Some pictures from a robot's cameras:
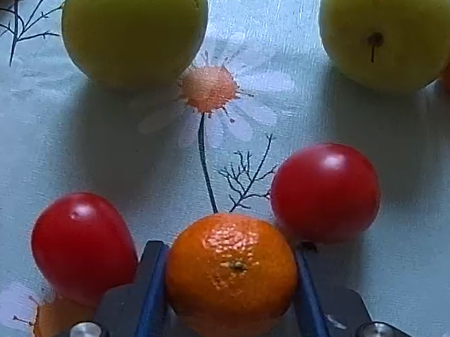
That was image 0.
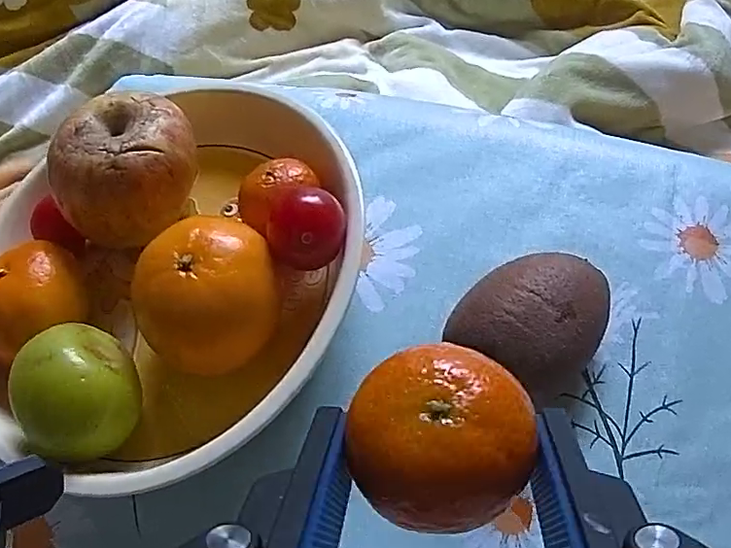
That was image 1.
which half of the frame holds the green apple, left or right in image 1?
left
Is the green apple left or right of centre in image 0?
right
